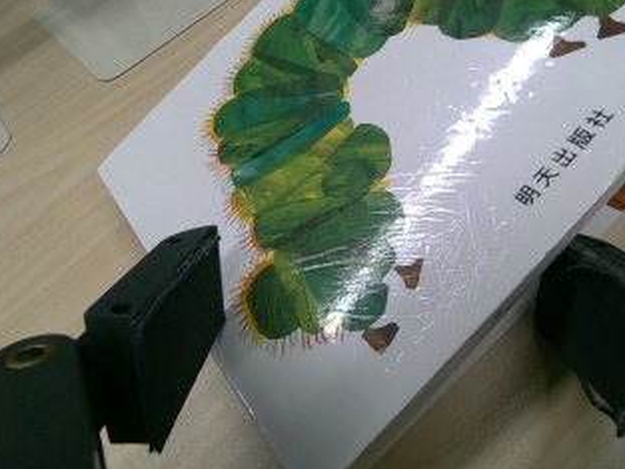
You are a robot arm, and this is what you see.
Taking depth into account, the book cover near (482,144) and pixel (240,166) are 58 millimeters apart.
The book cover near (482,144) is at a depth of 85 millimeters.
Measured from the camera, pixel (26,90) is 232 millimeters away.
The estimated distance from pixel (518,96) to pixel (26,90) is 243 millimeters.
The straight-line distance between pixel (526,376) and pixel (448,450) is 23 millimeters.
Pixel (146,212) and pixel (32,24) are 241 millimeters apart.
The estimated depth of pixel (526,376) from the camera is 88 millimeters.
